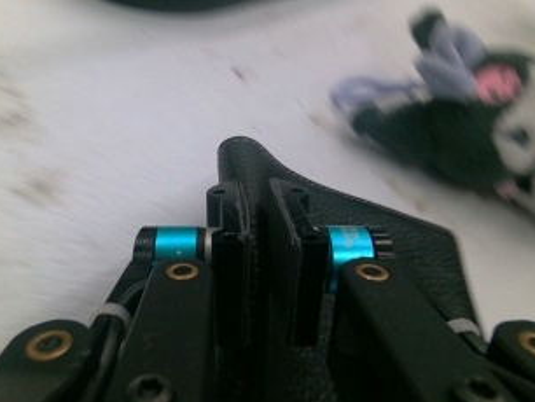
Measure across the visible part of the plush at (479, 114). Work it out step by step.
True size ≈ 6.8 cm
Edges: (449, 180), (510, 48)
Size in pixels = sqrt((510 - 449)^2 + (180 - 48)^2) = 145 px
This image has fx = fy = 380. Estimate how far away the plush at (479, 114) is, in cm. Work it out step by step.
Distance = focal length * true size / size in pixels = 380 * 6.8 / 145 = 17.8 cm
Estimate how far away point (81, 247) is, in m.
0.137
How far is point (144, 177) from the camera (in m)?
0.161
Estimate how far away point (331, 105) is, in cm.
22.2
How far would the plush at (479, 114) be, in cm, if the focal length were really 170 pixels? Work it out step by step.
Distance = focal length * true size / size in pixels = 170 * 6.8 / 145 = 8.0 cm
